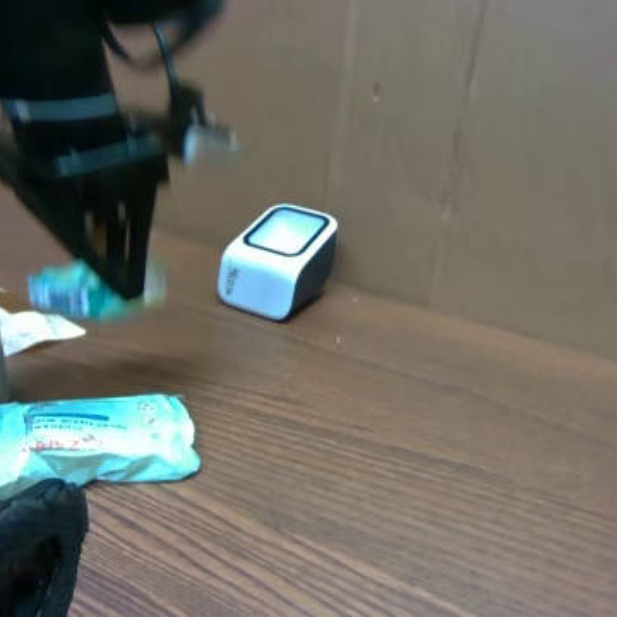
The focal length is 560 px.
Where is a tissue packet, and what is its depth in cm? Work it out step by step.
Position in the image: (117, 439)
Edges: (80, 400), (89, 480)
Size in the image = sqrt((89 - 80)^2 + (480 - 400)^2) = 81 px
True size: about 5.2 cm
Depth = focal length * true size / size in the image = 560 * 5.2 / 81 = 36.0 cm
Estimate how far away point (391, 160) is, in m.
0.628
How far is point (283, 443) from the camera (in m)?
0.404
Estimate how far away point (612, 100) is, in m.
0.521
